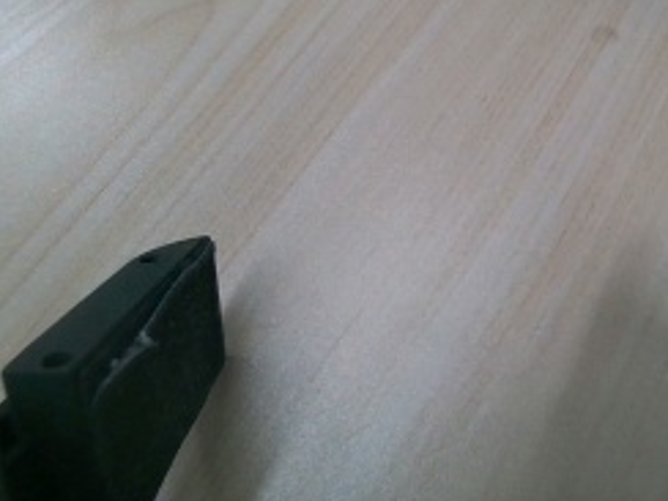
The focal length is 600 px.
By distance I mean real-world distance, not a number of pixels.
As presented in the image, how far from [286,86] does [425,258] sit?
2.07 inches

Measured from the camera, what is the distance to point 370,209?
4.67 inches

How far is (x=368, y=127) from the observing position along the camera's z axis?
0.418 feet

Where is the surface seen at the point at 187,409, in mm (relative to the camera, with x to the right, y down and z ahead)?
(-19, 21, 84)

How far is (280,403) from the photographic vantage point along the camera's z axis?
0.104 metres

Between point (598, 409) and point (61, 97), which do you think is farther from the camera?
point (61, 97)

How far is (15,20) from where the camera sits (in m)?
0.151

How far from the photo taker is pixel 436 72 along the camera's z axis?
13.2 cm

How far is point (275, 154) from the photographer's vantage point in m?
0.127

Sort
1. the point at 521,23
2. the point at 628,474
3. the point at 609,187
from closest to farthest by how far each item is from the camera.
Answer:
the point at 628,474, the point at 609,187, the point at 521,23

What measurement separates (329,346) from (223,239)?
31mm

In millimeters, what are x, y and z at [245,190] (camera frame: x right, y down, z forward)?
(-18, -12, 123)

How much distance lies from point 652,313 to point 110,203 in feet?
0.351

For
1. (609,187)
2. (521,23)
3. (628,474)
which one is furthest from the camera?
(521,23)

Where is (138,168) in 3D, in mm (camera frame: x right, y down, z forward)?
(-40, -17, 128)

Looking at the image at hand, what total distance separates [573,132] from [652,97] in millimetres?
22

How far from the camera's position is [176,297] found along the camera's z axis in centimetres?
8.0

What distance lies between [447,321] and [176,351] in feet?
0.159

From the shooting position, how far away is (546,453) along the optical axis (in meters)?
0.095

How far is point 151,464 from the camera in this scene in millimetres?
75

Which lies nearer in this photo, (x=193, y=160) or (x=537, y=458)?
(x=537, y=458)

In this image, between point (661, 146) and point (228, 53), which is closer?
point (661, 146)

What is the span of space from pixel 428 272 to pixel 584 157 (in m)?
0.042
